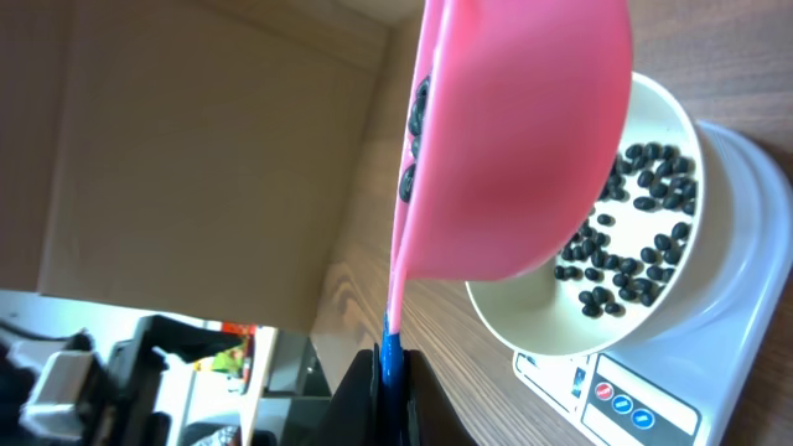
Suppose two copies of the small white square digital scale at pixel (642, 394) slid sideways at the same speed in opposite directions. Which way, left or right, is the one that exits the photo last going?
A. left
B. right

A.

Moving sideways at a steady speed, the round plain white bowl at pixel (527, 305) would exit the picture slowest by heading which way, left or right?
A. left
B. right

A.

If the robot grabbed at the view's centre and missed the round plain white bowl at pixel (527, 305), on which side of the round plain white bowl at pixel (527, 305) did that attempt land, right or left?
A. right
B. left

B.

